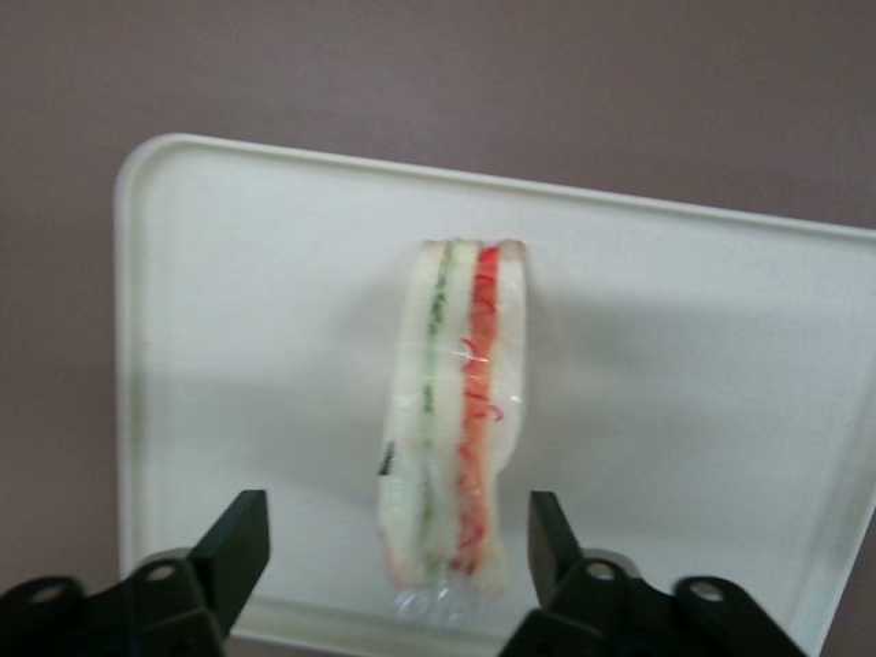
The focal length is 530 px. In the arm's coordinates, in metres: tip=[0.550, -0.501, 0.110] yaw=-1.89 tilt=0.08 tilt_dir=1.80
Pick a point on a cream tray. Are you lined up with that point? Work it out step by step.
Cream tray: pixel (247, 301)
Where the gripper would land: (414, 457)
Error right in the image ≈ -0.091 m
Error up in the image ≈ 0.048 m
Image right, in the arm's axes = (cos(yaw), sin(yaw)) = (cos(-1.89), sin(-1.89)) = (-0.314, -0.949)
Image up, in the arm's axes = (-sin(yaw), cos(yaw)) = (0.949, -0.314)
Move = error right × image right + error up × image up = -0.091 × (-0.314, -0.949) + 0.048 × (0.949, -0.314) = (0.074, 0.071) m
Goal = tip + move = (0.550, -0.501) + (0.074, 0.071) = (0.624, -0.430) m
Length of the move = √(0.074² + 0.071²) = 0.103 m
Lined up (within 0.02 m)? 0.103 ≥ 0.02, so no
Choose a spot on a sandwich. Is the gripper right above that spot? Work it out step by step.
Sandwich: pixel (456, 440)
Where the gripper would land: (414, 457)
Error right in the image ≈ 0.016 m
Error up in the image ≈ 0.006 m
Image right, in the arm's axes = (cos(yaw), sin(yaw)) = (cos(-1.89), sin(-1.89)) = (-0.314, -0.949)
Image up, in the arm's axes = (-sin(yaw), cos(yaw)) = (0.949, -0.314)
Move = error right × image right + error up × image up = 0.016 × (-0.314, -0.949) + 0.006 × (0.949, -0.314) = (0.001, -0.017) m
Goal = tip + move = (0.550, -0.501) + (0.001, -0.017) = (0.551, -0.518) m
Length of the move = √(0.001² + (-0.017)²) = 0.017 m
Lined up (within 0.02 m)? 0.017 < 0.02, so yes
